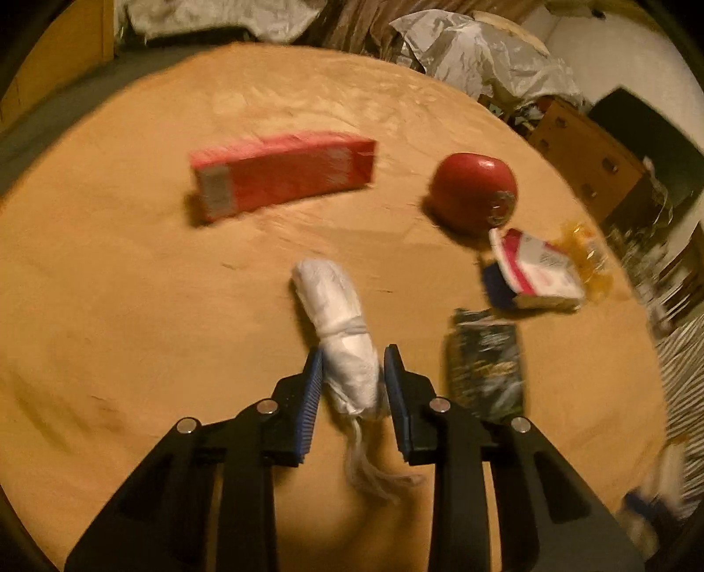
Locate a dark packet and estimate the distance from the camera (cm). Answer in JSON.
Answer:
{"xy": [486, 365], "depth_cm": 12.3}

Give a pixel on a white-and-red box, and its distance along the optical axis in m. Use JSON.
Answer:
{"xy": [535, 269], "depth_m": 0.174}

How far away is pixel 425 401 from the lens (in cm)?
8.0

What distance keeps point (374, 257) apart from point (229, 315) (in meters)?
0.09

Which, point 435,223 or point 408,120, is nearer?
point 435,223

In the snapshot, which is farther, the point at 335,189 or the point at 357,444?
the point at 335,189

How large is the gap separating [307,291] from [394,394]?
6.0cm

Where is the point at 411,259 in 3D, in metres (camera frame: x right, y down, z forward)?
(0.035, -0.019, 0.164)

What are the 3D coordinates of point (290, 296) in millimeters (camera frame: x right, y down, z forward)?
(-32, 3, 129)

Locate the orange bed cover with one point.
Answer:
(110, 308)

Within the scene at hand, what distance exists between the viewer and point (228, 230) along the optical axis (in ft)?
0.46

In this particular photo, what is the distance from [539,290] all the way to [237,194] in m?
0.21

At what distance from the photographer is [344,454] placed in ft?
0.32

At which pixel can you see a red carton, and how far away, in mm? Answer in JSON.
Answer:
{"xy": [282, 174], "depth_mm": 147}

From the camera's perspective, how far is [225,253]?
0.430ft

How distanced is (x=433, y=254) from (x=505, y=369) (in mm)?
88

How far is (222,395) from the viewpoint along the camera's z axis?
3.75 inches

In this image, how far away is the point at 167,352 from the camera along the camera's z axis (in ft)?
0.32

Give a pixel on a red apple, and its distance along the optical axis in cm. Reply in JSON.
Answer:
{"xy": [473, 194], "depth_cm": 16.8}

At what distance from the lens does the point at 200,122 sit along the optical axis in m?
0.22

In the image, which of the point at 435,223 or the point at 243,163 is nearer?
the point at 243,163

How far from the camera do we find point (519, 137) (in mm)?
630
